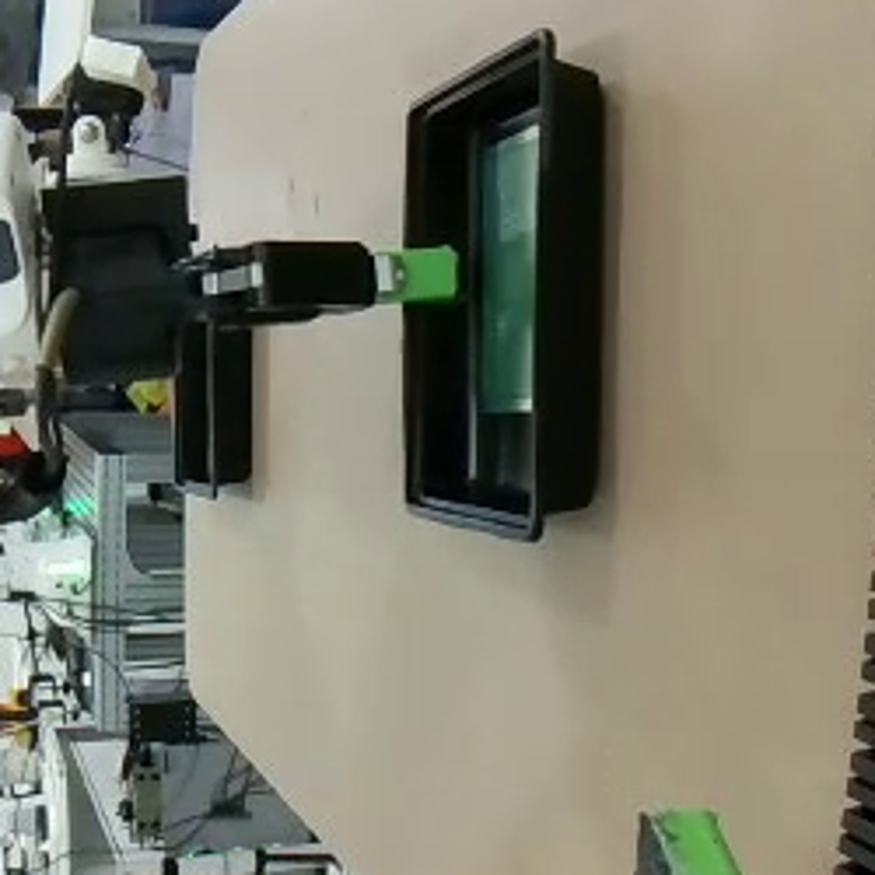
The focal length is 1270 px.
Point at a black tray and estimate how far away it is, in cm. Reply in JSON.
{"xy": [502, 148], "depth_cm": 53.4}
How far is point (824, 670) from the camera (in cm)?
35.1
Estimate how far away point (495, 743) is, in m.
0.564
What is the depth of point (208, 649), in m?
1.083
